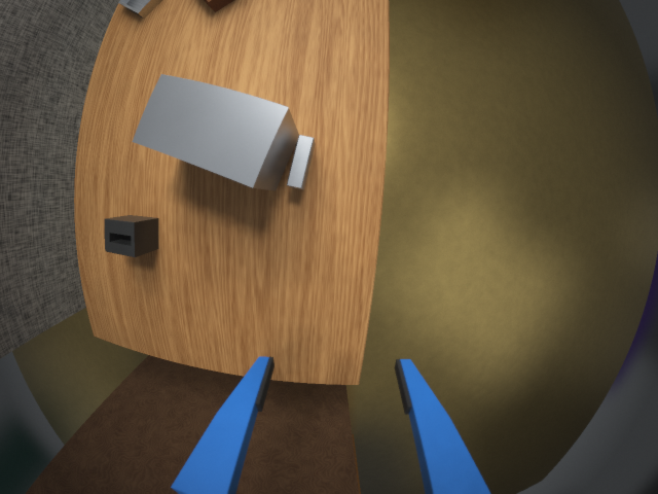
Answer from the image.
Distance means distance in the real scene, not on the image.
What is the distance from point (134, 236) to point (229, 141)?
18.8 cm
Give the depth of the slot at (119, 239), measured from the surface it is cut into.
2.4 cm
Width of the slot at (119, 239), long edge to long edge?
1.3 cm
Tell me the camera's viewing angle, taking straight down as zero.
11 degrees
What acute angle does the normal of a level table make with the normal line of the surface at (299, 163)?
0 degrees
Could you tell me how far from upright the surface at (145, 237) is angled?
0 degrees
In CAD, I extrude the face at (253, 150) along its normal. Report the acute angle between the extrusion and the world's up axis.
0 degrees
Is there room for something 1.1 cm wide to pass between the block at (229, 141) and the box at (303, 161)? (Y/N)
N
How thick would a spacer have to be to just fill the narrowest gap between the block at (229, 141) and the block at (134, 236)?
9.6 cm
